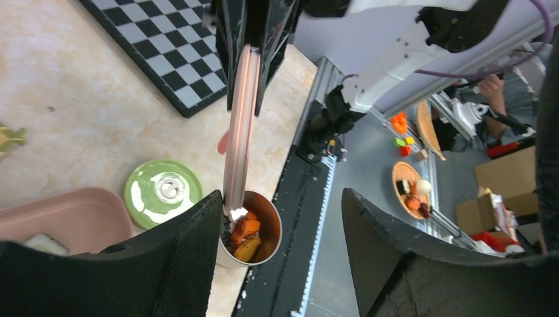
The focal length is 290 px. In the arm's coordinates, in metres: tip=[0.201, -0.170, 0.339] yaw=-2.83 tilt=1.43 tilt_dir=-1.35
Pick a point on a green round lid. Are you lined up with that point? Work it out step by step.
Green round lid: pixel (163, 188)
Spot straight below the gripper: (150, 273)
Offset right in the picture ~ -0.010 m, after correcting for the viewing angle (in raw pixels, the point is right of the landing spot)
Offset up in the picture ~ 0.120 m
Picture right, in the arm's axes = (cos(yaw), sin(yaw)) = (cos(-2.83), sin(-2.83)) = (-0.952, -0.307)
Picture up, in the arm's axes = (-sin(yaw), cos(yaw)) = (0.307, -0.952)
Move = offset right * picture right + offset up * picture up = -0.010 * (-0.952, -0.307) + 0.120 * (0.307, -0.952) = (0.046, -0.111) m
New position = tip + move = (0.201, -0.170) + (0.046, -0.111) = (0.247, -0.281) m
Distance to move = sqrt(0.046**2 + (-0.111)**2) = 0.120 m
Lined up (within 0.02 m)? 0.120 >= 0.02, so no
